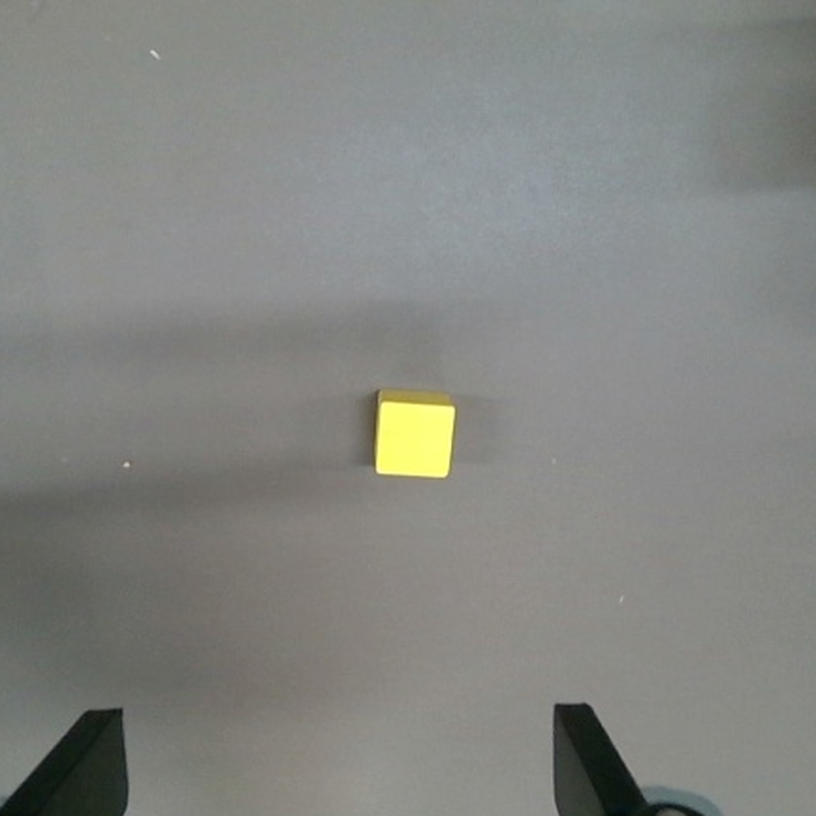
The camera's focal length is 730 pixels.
Along the tool's pointing axis, how far past the tip is the yellow block (inches)? No need to be exact. -> 13 inches in the pointing direction.
is the gripper right of the yellow block
(Y/N) -> N.
